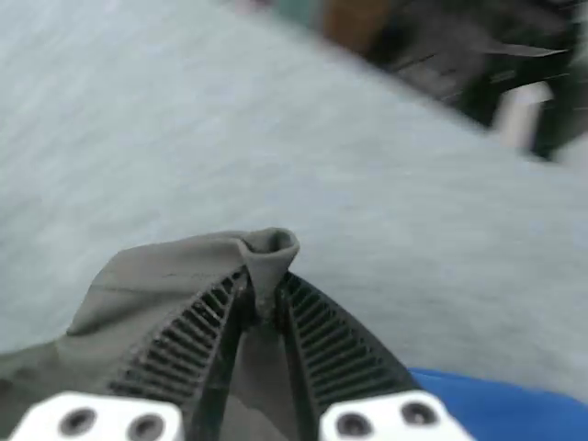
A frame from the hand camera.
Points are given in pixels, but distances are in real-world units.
Operator: Tell me how far it is between the spot at pixel (253, 37) and the spot at pixel (428, 266). A rough figure will do.
Robot: Approx. 25 centimetres
Operator: So how far is the spot at pixel (527, 371) from the spot at pixel (229, 206)? A rough figure will do.
Robot: Approx. 26 centimetres
Operator: Where along the depth axis is the spot at pixel (349, 149), counting from the camera? A rough figure will do.
Robot: Approx. 36 centimetres
Operator: camera-to-spot at pixel (428, 266) minus camera-to-spot at pixel (333, 357)? A rough figure will do.
Robot: Approx. 24 centimetres
Operator: Report the depth value at the spot at pixel (253, 37). A rough figure will do.
Robot: Approx. 38 centimetres
Operator: Compute the depth of the spot at pixel (527, 371) in camera coordinates. A rough figure will do.
Robot: Approx. 32 centimetres
